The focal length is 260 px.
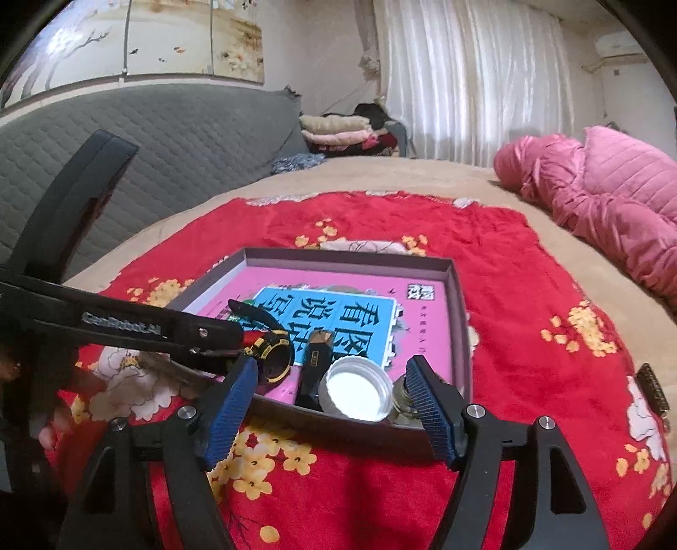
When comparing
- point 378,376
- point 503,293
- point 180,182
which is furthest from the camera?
point 180,182

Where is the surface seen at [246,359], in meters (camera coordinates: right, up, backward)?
(-0.039, -0.031, -0.109)

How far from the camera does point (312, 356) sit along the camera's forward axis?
192 millimetres

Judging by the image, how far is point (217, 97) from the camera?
893 millimetres

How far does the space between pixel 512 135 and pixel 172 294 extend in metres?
3.028

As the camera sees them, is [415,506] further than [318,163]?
No

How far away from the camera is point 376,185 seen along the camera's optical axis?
811 mm

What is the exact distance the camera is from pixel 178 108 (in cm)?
70.7

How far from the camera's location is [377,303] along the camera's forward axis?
0.924 feet

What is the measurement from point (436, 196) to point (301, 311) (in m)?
0.526

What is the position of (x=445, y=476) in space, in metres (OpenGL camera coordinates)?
(0.071, -0.119, -0.124)

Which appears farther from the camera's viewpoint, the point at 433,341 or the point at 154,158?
the point at 154,158

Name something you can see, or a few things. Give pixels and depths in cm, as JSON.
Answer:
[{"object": "red floral blanket", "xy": [508, 275], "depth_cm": 31.0}, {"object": "grey quilted headboard", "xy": [191, 140], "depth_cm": 80.2}, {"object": "cap", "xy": [360, 389], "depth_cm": 16.1}]

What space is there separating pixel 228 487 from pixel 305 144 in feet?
6.434

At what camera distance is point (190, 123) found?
783 mm

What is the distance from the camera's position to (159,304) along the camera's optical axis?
32.4 centimetres

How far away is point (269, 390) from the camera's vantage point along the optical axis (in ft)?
0.630

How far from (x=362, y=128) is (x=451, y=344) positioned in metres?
1.865
